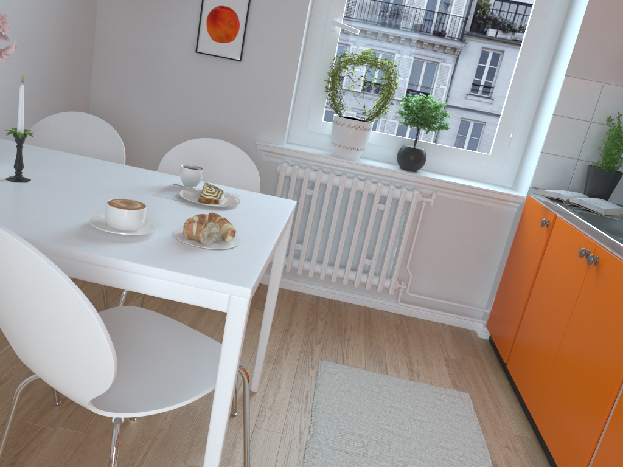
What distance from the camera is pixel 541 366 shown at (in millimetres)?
2165

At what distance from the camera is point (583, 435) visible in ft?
5.77

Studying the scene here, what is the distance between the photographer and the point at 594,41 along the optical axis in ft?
8.30

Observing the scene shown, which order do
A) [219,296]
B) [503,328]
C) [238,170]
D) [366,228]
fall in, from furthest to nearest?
[366,228]
[503,328]
[238,170]
[219,296]

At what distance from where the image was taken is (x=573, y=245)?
2115mm

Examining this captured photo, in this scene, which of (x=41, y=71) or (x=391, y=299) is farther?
(x=391, y=299)

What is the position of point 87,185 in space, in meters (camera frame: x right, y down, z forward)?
(-0.61, -0.12, 1.60)

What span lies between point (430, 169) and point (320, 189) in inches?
25.0

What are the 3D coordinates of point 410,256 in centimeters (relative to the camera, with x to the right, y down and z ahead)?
(62, 16, 291)

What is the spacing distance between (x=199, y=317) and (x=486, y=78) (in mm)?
1935

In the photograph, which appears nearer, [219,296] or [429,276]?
[219,296]

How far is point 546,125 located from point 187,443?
7.24 feet

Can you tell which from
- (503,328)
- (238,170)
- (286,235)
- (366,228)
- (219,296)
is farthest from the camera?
(366,228)

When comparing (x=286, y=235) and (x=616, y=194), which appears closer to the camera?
(x=286, y=235)

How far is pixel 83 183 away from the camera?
1613mm

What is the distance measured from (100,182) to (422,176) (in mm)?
1708

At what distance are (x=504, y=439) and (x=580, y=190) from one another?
1.33 m

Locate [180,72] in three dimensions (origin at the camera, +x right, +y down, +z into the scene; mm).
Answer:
(-608, -824, 2868)

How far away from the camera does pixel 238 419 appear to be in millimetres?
1909

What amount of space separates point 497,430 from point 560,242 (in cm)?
81

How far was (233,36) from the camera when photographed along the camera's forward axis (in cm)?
278

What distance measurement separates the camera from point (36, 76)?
243 cm

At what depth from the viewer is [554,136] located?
105 inches
